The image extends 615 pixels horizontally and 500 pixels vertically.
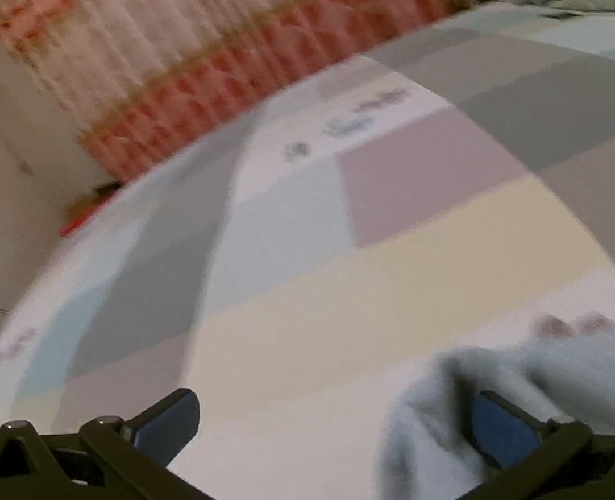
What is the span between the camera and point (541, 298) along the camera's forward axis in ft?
0.75

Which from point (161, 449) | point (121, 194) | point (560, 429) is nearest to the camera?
point (560, 429)

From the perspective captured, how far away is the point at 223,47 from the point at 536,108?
6.351 feet

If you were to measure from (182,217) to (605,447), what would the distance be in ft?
2.24

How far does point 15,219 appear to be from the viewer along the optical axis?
1834 millimetres

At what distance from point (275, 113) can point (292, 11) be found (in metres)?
1.28

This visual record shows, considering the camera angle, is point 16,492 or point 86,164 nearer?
point 16,492

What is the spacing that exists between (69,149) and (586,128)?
8.458 ft

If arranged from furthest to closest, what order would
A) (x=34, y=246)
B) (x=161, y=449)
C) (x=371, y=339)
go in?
(x=34, y=246)
(x=371, y=339)
(x=161, y=449)

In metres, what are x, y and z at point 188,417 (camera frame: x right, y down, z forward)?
(-0.038, 0.051, 0.123)

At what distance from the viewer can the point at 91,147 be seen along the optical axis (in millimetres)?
2217

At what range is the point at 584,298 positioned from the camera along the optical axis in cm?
21.1

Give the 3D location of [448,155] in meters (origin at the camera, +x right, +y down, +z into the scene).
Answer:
(0.145, -0.101, 0.421)

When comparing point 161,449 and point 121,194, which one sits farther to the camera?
point 121,194

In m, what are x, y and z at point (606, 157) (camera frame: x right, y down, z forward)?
(0.254, -0.087, 0.295)

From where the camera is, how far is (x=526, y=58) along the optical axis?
564mm

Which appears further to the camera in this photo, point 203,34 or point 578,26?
point 203,34

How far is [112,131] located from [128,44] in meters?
0.51

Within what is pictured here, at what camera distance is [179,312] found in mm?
437

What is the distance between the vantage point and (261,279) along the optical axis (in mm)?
403

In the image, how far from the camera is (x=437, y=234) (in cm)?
32.6

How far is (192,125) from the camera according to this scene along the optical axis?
2193 millimetres

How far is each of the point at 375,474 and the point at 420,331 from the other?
0.318 feet
